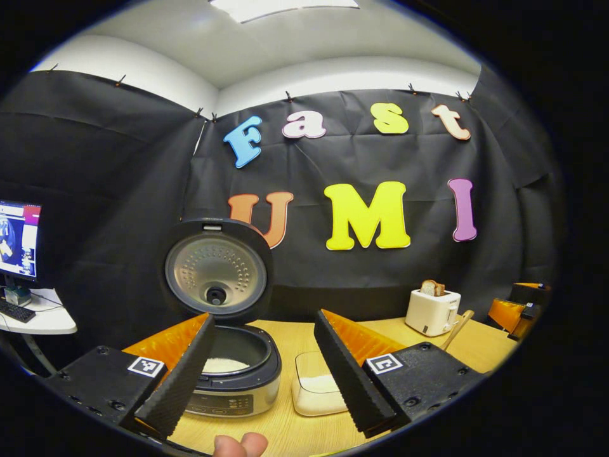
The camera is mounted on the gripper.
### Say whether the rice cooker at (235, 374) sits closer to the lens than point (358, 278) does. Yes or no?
yes

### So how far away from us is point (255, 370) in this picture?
20 centimeters, roughly.

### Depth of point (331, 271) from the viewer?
Roughly 76 centimeters.

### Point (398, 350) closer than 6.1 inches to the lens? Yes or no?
yes

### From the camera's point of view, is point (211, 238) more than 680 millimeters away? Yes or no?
no

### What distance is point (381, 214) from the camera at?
Close to 74 centimeters.

